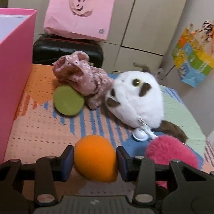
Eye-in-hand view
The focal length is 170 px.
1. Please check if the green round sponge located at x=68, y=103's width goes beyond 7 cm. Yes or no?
no
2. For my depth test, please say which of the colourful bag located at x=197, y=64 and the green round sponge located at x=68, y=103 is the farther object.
the colourful bag
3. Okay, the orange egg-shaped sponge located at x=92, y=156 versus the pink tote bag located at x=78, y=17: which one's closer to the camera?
the orange egg-shaped sponge
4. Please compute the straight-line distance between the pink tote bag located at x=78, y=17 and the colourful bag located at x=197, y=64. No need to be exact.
approximately 0.60 m
